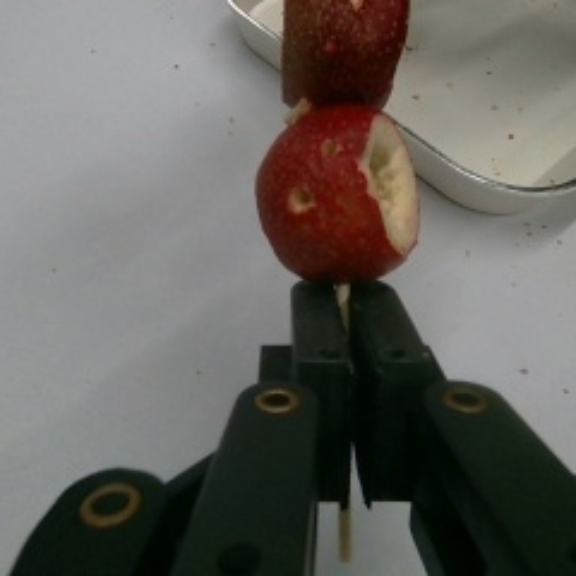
Q1. Any idea how wide the red cored fruit @ [334, 181] is? (in cm) Just the number.
A1. 2.6

Q2. Which one is more in the foreground, the tray @ [543, 87] or the red cored fruit @ [334, 181]?
A2. red cored fruit

